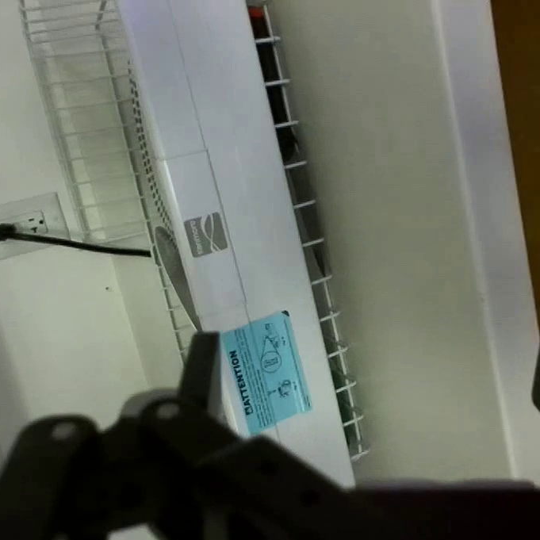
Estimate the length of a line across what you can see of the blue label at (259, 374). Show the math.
Real size ≈ 6.2 cm
Endpoints: (234, 381), (301, 364)
Apparent size = √((301 − 234)² + (381 − 364)²) = 69 px
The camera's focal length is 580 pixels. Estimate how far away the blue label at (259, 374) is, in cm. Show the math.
Depth = focal length × real size ÷ apparent size = 580 × 6.2 ÷ 69 = 52.1 cm
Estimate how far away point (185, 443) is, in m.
0.105
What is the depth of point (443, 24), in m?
0.323
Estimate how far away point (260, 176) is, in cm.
48.1
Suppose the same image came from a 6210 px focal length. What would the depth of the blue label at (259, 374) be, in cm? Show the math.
Depth = focal length × real size ÷ apparent size = 6210 × 6.2 ÷ 69 = 558.0 cm
